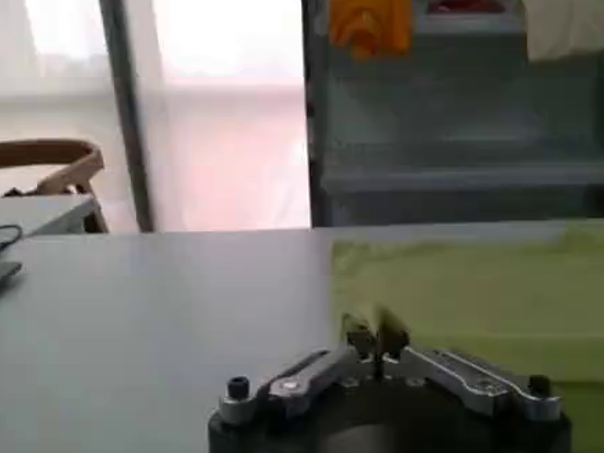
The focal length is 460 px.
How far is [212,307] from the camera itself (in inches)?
16.16

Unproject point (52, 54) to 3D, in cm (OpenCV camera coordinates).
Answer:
(-87.8, -61.1, 169.5)

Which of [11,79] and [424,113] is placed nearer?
[424,113]

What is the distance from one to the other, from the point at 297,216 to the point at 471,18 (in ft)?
3.23

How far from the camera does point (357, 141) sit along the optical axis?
1.46 meters

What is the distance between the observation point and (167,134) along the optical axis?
1742mm

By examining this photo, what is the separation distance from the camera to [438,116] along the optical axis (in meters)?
1.42

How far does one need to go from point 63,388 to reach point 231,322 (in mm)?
123

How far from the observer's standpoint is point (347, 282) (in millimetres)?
437

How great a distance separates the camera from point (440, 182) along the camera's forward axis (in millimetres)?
1091

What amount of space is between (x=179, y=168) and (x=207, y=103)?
10.72 inches

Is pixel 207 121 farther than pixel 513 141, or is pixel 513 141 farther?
pixel 207 121

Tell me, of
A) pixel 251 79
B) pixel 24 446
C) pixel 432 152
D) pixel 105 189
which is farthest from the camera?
pixel 105 189

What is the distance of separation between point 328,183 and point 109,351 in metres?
0.82

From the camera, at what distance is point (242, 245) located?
1.789 feet

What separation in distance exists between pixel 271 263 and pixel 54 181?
1.07 metres

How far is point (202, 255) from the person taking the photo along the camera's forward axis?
1.723 feet

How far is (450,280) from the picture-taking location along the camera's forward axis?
0.43 m

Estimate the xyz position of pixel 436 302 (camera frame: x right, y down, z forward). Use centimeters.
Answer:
(11.9, 6.6, 38.9)

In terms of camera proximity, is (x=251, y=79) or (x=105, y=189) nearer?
(x=251, y=79)

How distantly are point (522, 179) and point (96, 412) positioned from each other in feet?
3.48

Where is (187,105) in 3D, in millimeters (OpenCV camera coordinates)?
(-410, -441, 1697)

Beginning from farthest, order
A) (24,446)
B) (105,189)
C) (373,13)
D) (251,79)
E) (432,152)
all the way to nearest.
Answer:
(105,189) → (251,79) → (432,152) → (373,13) → (24,446)
